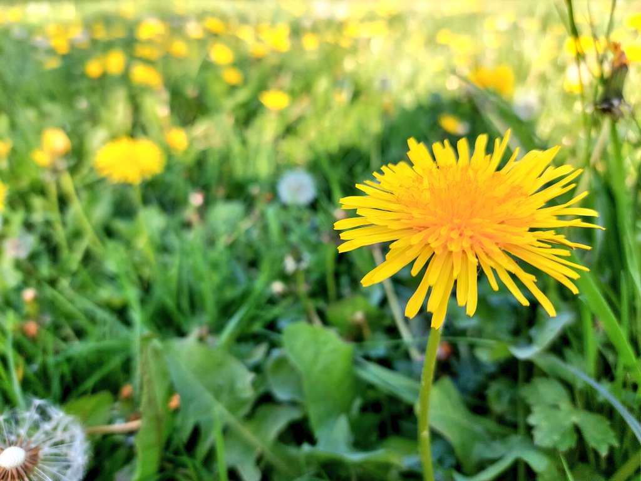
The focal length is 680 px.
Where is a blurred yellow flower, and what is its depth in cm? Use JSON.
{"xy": [129, 160], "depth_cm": 37.5}
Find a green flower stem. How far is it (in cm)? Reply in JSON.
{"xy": [143, 227], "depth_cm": 35.4}
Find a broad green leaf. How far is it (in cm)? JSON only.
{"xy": [321, 372], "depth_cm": 27.5}
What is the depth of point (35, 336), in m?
0.304
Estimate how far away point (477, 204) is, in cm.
21.2
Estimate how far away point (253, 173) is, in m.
0.421
